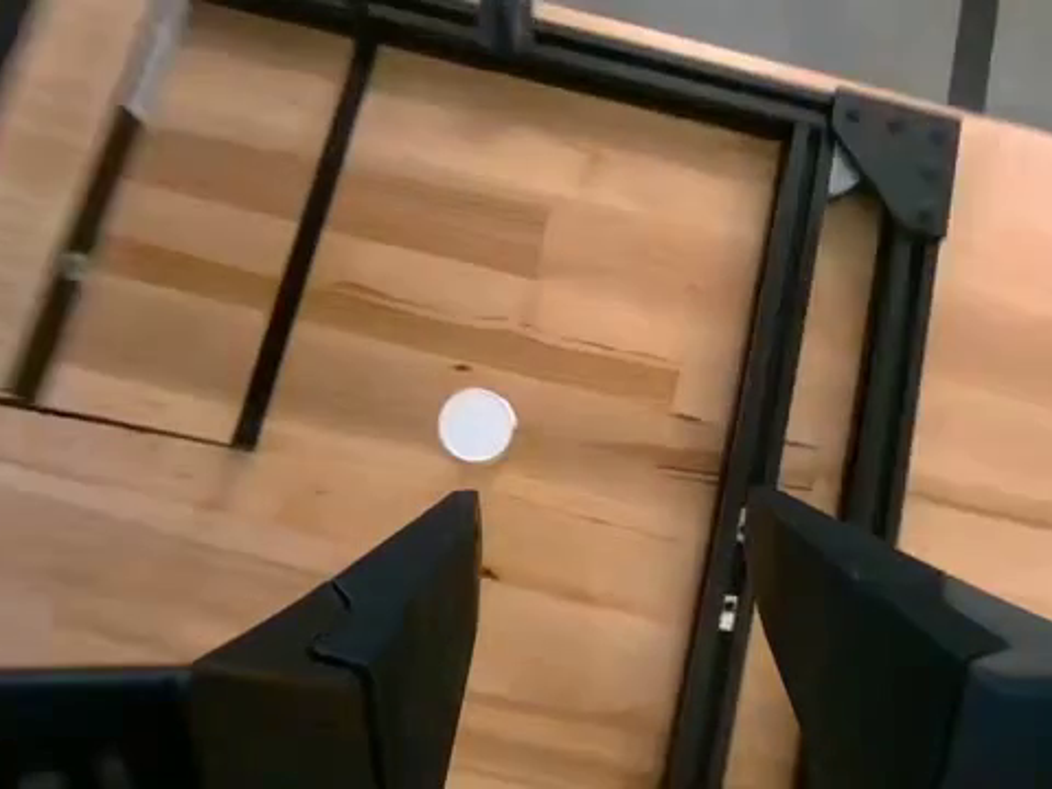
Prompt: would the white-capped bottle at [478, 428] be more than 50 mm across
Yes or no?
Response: no

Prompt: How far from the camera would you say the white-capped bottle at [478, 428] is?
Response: 316 mm

